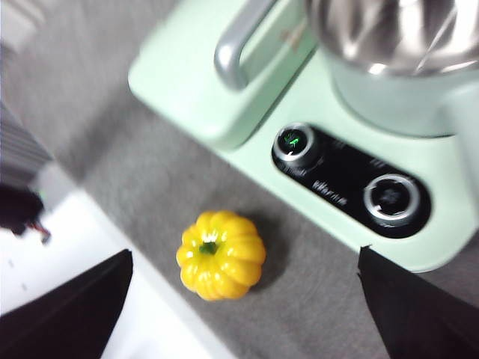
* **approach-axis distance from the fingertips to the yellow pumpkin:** 15 cm.
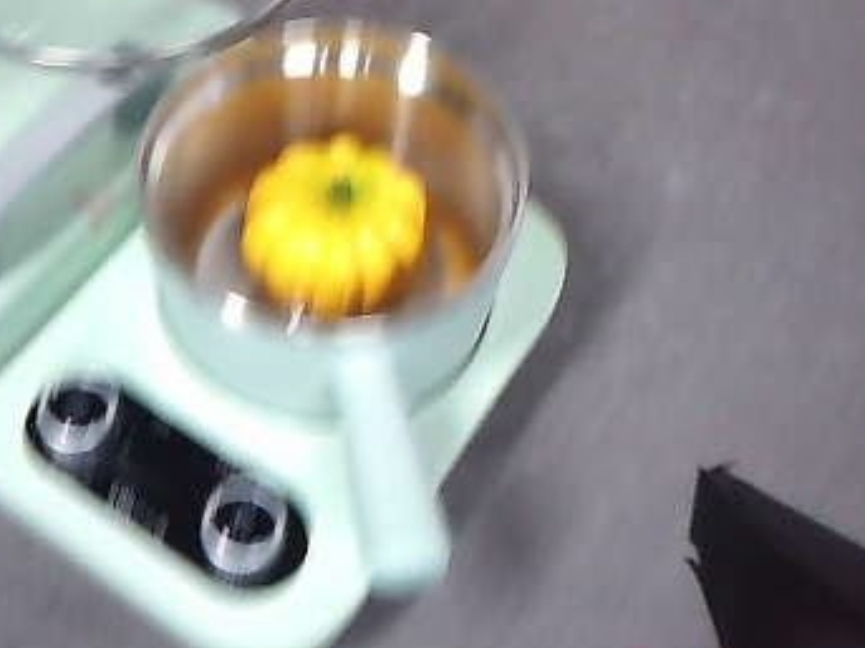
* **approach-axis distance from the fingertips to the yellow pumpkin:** 35 cm.
